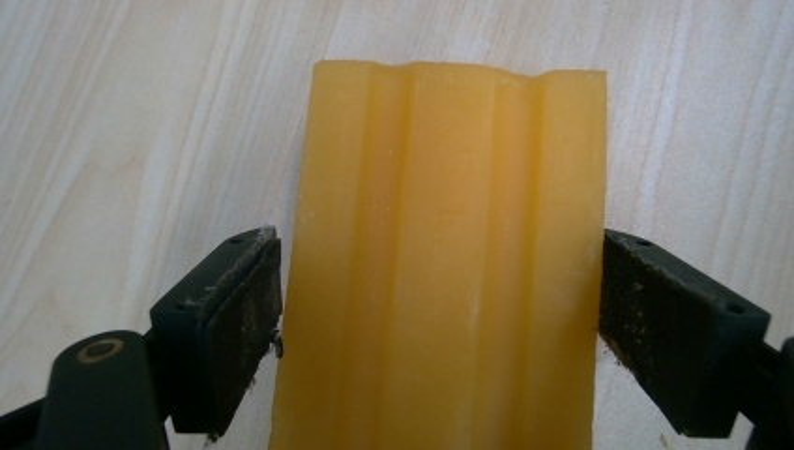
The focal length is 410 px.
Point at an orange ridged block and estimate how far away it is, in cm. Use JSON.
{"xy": [442, 314], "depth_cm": 7.6}
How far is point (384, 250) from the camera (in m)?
0.079
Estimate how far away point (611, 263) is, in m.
0.085
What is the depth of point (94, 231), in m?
0.135
